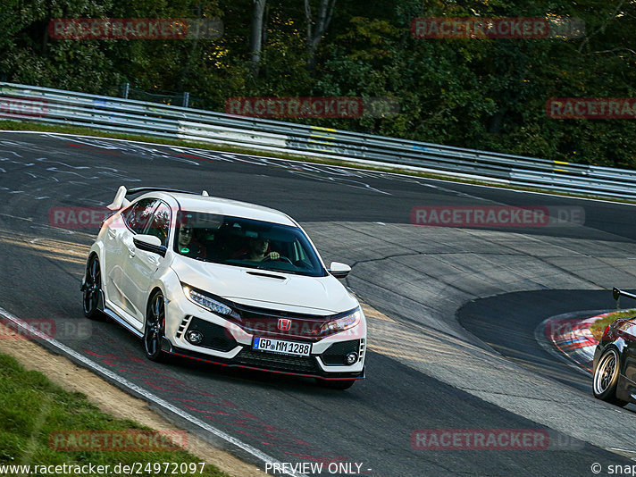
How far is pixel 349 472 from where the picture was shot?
13.2 metres

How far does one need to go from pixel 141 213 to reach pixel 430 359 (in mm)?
4789

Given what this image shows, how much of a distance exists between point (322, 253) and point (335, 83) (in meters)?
41.8

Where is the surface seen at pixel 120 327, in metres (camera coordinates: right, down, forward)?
(-2.16, 0.97, 20.54)

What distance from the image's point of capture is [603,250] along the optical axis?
52707 mm

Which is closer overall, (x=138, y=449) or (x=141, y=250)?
(x=138, y=449)

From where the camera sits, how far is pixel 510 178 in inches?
2759

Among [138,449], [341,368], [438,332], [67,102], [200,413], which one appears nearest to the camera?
[138,449]

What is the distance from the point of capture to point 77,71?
69.0 metres

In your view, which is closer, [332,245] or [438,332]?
[438,332]

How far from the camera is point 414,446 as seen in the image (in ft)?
49.6

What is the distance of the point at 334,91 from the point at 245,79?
425 centimetres

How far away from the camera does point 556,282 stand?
45139mm

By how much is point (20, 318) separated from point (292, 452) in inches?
245

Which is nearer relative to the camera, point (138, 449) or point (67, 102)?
point (138, 449)

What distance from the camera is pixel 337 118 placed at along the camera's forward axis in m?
78.2

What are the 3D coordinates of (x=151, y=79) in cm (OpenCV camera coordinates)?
(-676, -647, 7648)

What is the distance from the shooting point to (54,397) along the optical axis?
46.0ft

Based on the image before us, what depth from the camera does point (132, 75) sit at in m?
73.9

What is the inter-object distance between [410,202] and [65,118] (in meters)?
12.1

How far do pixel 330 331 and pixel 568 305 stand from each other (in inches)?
949

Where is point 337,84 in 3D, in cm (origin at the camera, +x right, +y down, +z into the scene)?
(80, -642, 7856)

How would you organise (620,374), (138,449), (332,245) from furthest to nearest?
(332,245)
(620,374)
(138,449)
